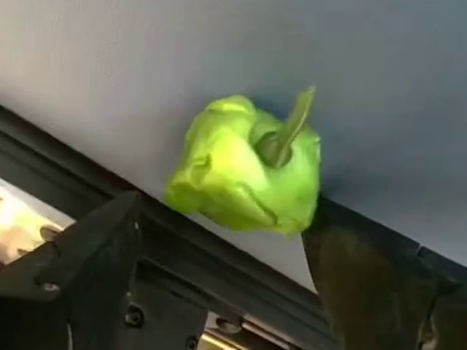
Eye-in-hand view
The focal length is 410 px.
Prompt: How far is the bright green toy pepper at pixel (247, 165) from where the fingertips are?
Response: 30 mm.

